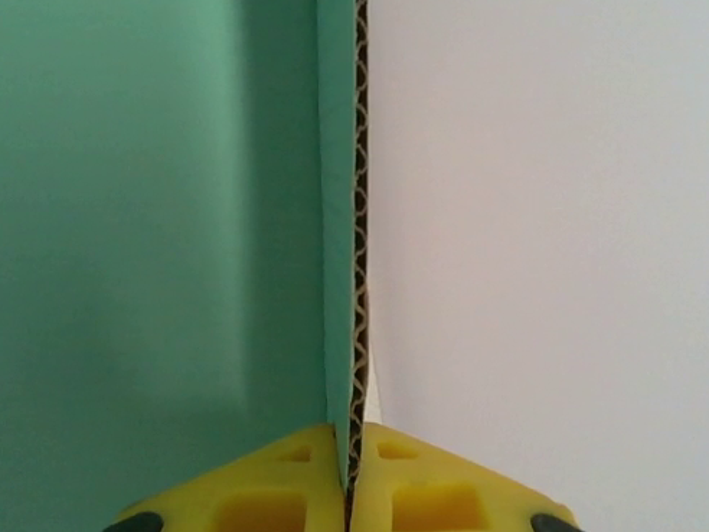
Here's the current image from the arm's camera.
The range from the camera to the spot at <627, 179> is 44.7 centimetres.
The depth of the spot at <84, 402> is 8.6 centimetres.
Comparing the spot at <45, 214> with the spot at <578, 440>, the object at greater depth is the spot at <578, 440>.
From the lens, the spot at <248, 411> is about 9.2 centimetres away.
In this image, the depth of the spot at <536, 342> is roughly 51.4 centimetres.
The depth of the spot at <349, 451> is 7.8 centimetres.
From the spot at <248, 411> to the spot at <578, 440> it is 50.4 centimetres.
